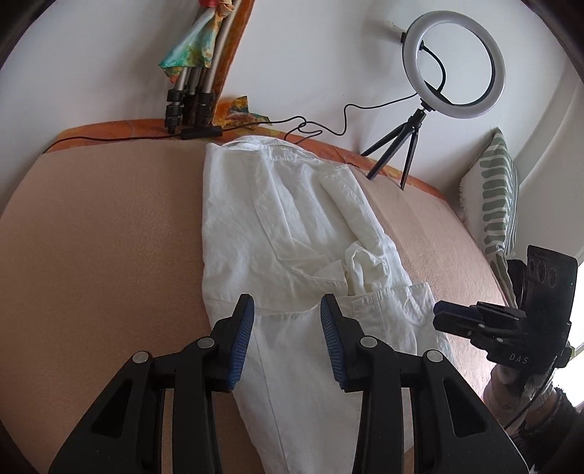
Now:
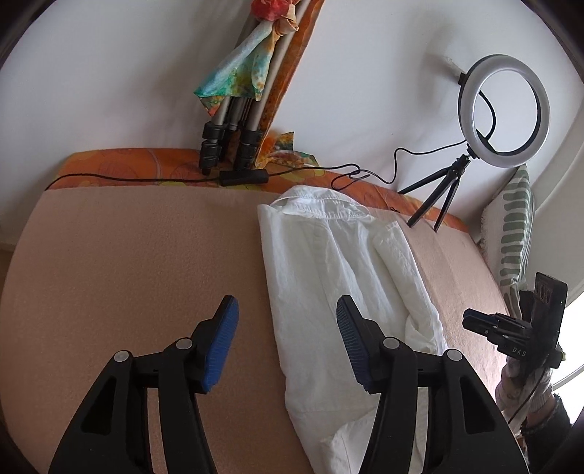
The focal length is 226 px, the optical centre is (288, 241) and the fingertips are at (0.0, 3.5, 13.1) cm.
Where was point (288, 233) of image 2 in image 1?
[228, 162]
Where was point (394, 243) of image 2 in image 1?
[340, 178]
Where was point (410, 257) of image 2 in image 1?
[357, 190]
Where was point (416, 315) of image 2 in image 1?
[363, 237]
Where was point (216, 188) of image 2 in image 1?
[177, 141]
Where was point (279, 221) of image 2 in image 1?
[221, 153]
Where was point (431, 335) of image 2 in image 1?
[380, 253]
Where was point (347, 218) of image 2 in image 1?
[293, 160]
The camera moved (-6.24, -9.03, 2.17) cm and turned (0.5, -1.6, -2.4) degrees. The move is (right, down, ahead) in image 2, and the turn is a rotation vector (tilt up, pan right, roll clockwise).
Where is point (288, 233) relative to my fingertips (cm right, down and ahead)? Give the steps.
Same point in image 1: (228, 162)
Lens distortion: too large to triangulate
Estimated depth ≈ 24.3 cm
Right of the camera = (x - centre x) * depth / focal length = (288 - 288) * 24.3 / 226 = 0.0 cm
Down from the camera = (y - centre y) * depth / focal length = (233 - 241) * 24.3 / 226 = -0.9 cm
From the fingertips = (right, down, depth) - fingertips = (0.0, -0.9, 24.3) - (0.0, 3.5, 13.1) = (0.0, -4.4, 11.2) cm
Between the fingers? no
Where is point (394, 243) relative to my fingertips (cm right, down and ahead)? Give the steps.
Same point in image 1: (340, 178)
Lens distortion: small
Without the rotation = (340, 178) rotated by (-0.5, 1.6, 2.4) degrees = (349, 182)
Disparity in y = 182 - 243 = -61 px
Pixels from centre = 182 - 241 = -59 px
Depth = (focal length * move down - pixels from centre * move ahead) / disparity = (226 * (-9.03) - (-59) * 2.17) / (-61) = (-2040.78 - (-128.03)) / (-61) = -1912.75 / (-61) = 31.4 cm
Right of the camera ≈ 16.2 cm
Down from the camera ≈ 0.2 cm
From the fingertips = (right, down, depth) - fingertips = (16.2, 0.2, 31.4) - (0.0, 3.5, 13.1) = (16.2, -3.3, 18.3) cm
Between the fingers? no
